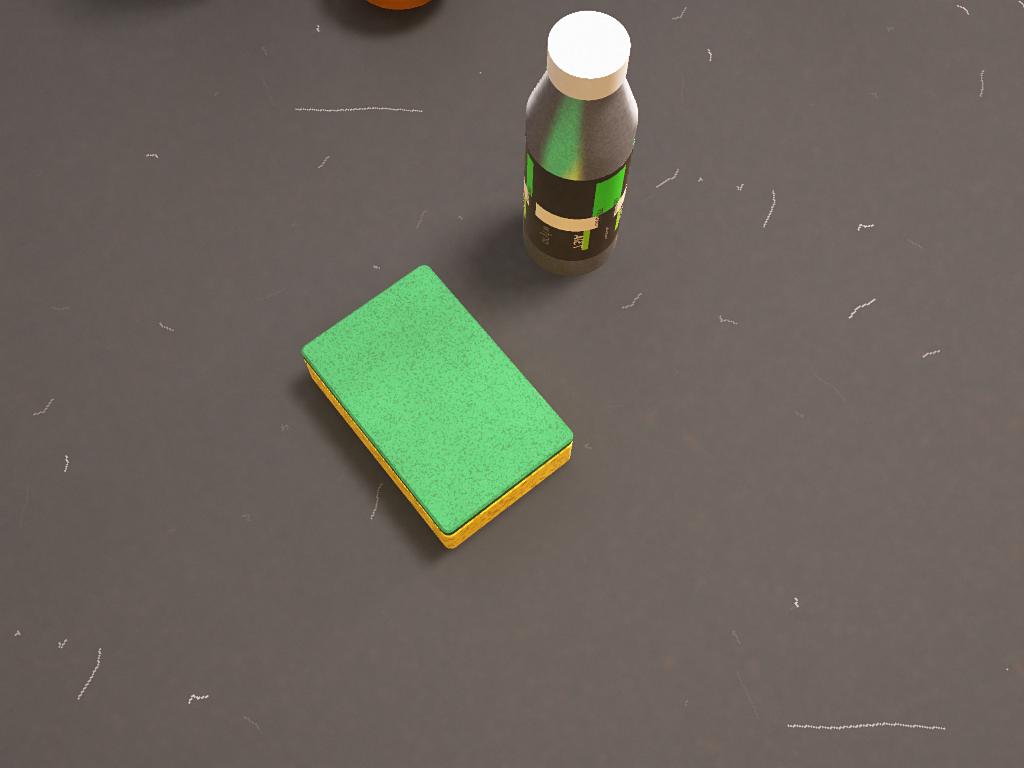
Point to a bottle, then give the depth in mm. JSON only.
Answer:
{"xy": [578, 145], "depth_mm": 442}

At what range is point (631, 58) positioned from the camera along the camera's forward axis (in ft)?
1.915

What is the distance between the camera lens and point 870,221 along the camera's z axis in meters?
0.549

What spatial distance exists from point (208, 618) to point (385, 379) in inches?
4.85

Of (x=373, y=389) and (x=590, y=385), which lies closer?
(x=373, y=389)

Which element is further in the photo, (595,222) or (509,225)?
(509,225)

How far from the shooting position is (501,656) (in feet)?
1.546

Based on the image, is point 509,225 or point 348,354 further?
point 509,225

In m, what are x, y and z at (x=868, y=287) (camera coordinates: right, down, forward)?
(0.166, -0.045, 0.535)

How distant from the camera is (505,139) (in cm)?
56.5

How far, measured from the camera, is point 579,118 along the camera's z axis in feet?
1.419

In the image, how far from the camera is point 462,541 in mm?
486

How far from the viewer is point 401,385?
48.5cm

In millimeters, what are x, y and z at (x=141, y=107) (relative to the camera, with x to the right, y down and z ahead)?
(-184, -138, 572)

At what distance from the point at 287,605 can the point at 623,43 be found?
10.30 inches

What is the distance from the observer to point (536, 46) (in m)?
0.586

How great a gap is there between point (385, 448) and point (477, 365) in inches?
2.08

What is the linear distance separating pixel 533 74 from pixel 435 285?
0.473 feet
